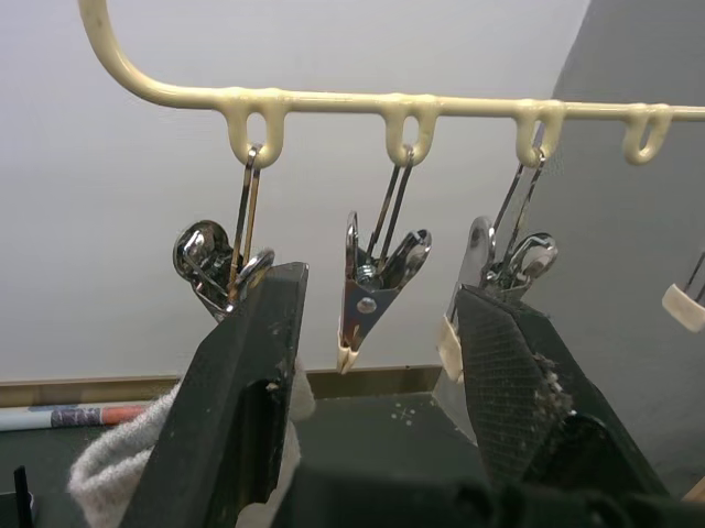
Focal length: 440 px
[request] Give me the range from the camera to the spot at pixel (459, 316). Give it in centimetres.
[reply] 10.4 cm.
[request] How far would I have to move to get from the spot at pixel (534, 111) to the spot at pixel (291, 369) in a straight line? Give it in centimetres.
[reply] 16.5 cm.
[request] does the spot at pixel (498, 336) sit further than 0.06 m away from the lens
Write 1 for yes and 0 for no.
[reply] 1
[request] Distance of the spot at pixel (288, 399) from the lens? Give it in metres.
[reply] 0.066 m.
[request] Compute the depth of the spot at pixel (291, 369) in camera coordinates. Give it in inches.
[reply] 2.6 in.
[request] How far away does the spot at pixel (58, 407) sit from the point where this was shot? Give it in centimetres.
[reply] 88.9 cm.
